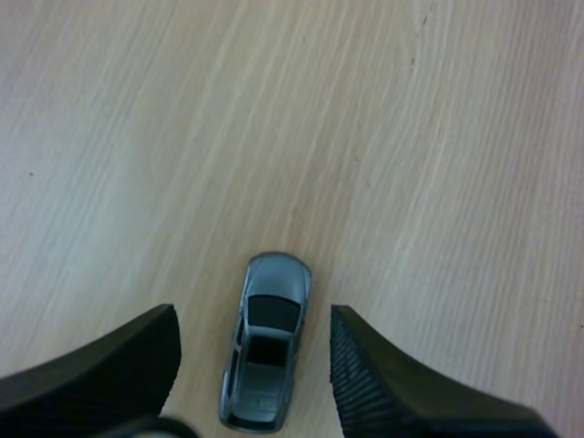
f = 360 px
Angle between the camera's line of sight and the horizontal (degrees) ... 81
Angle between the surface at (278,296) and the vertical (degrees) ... 74
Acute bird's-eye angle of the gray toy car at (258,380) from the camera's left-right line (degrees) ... 79
